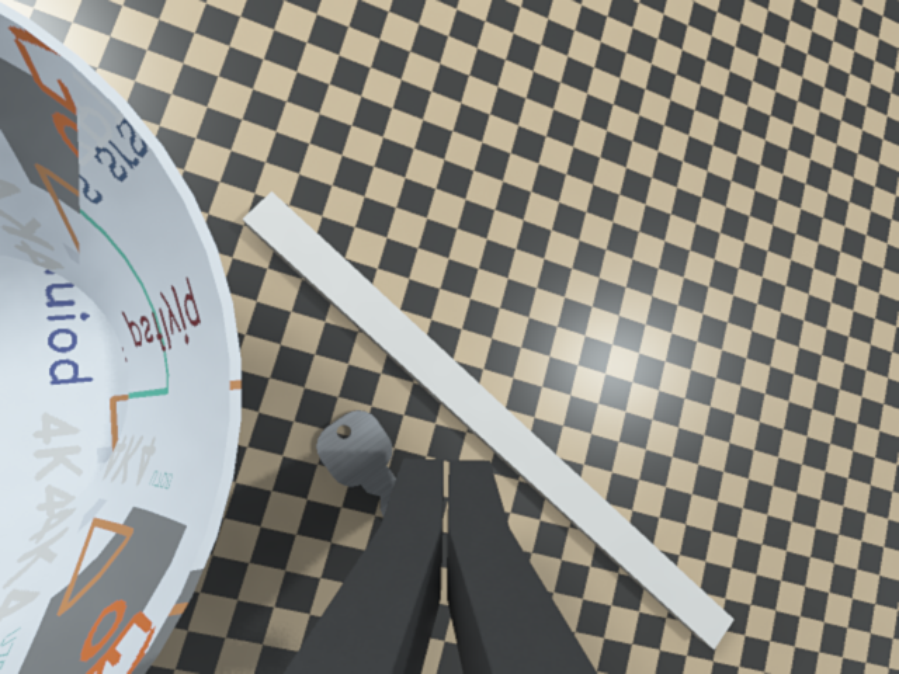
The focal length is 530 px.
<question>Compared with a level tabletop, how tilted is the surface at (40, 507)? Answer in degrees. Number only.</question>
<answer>0</answer>
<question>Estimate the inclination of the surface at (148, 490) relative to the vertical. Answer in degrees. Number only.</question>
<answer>31</answer>
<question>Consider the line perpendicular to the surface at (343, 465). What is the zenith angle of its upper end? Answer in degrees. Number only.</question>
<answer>0</answer>
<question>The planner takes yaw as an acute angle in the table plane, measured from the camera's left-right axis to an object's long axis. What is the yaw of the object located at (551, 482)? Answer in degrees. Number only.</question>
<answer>42</answer>
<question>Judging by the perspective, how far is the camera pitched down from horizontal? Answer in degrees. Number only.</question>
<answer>77</answer>
